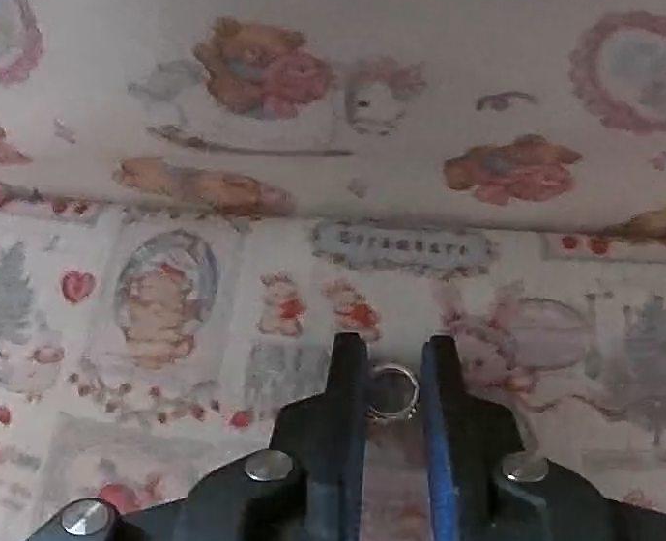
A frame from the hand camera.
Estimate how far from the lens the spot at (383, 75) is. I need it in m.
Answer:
0.097 m.
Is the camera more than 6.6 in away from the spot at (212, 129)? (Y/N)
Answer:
N.
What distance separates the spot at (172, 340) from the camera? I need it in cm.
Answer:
13.9 cm.
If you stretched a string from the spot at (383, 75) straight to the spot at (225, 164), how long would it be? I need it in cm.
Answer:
4.6 cm.
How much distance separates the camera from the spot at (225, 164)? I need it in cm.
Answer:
12.8 cm.
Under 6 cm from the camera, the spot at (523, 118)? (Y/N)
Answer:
N.
